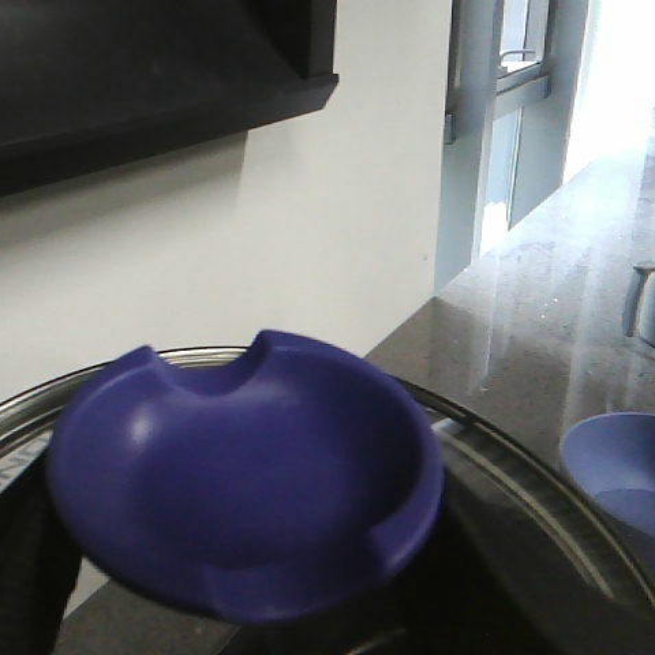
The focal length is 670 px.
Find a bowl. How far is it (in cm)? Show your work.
Location: (258, 487)
Edges: (56, 505), (438, 452)
Apparent size = √((438 - 56)² + (505 - 452)²) = 386 px
Physical size ≈ 5.9 cm
Depth = focal length × physical size / apparent size = 670 × 5.9 / 386 = 10.2 cm
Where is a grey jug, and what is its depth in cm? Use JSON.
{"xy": [652, 296], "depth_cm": 72.4}
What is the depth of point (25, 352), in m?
0.384
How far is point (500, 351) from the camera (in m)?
0.748
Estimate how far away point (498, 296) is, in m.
0.875
